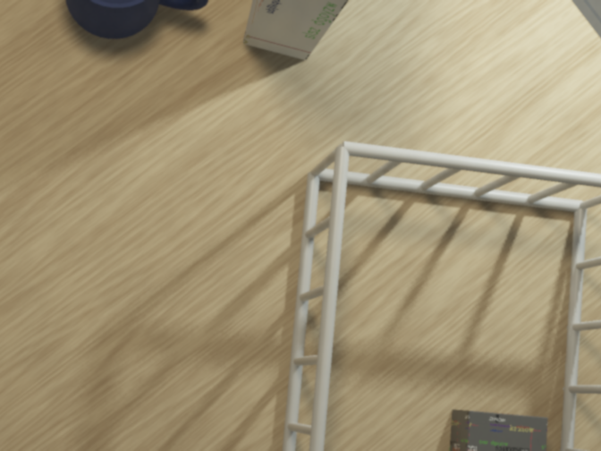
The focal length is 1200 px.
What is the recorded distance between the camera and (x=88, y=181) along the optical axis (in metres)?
0.942

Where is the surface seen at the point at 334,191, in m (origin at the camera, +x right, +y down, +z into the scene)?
(0.025, -0.025, 0.856)

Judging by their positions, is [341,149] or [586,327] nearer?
[341,149]

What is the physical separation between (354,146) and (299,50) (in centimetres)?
13.9

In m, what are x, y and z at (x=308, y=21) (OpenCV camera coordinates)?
(0.006, -0.152, 0.891)

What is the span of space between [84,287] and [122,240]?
0.047 meters

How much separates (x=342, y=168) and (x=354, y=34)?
0.604ft

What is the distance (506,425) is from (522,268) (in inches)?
5.43

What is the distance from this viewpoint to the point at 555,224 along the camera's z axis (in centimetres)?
100.9

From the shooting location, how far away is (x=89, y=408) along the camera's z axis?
0.920 meters

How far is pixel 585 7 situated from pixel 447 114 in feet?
3.185

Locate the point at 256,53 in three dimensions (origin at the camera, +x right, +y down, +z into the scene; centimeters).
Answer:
(-3.6, -14.1, 98.0)

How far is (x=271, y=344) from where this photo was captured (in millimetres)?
952

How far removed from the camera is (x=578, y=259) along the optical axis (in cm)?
99.6

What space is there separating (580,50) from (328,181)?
25.3 cm

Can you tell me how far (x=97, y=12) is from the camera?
35.27 inches

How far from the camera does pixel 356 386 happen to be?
3.150ft

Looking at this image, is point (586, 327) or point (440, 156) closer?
point (440, 156)

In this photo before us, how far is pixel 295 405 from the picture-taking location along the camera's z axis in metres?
0.937

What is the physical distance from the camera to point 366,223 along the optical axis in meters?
0.979
